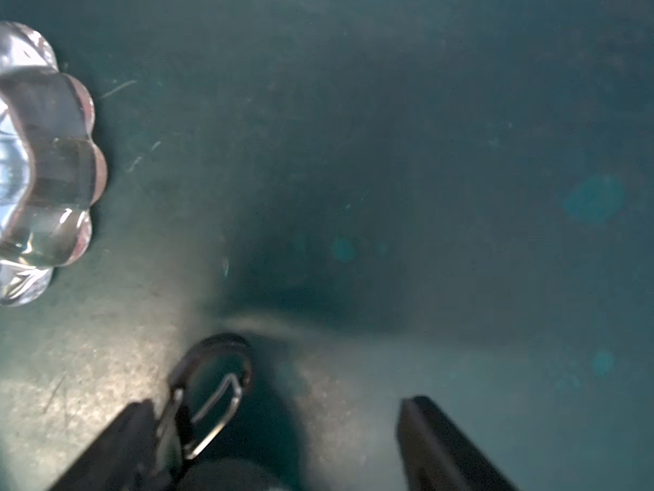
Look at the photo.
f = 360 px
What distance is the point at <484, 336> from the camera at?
0.141 metres

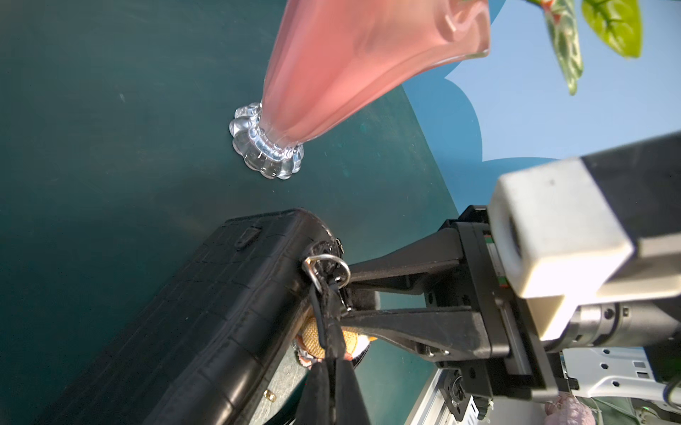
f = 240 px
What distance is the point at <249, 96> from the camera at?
0.282 metres

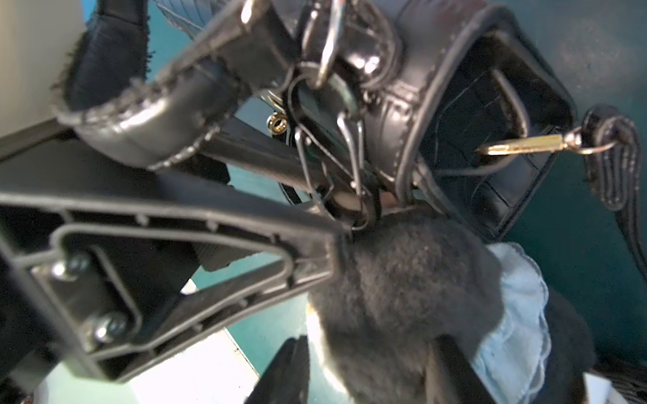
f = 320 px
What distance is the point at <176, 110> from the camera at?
0.075 metres

